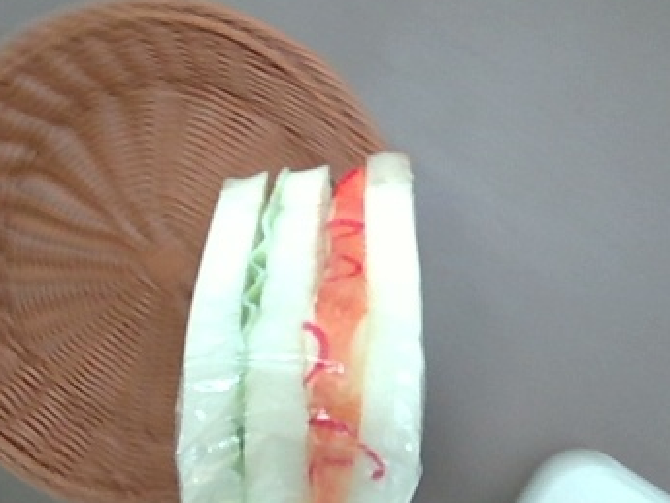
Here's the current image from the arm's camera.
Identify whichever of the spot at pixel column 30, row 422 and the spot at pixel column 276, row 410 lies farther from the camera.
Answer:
the spot at pixel column 30, row 422
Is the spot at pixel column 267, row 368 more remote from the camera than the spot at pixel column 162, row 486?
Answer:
no
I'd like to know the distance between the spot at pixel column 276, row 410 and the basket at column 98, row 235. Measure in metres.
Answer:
0.361 m
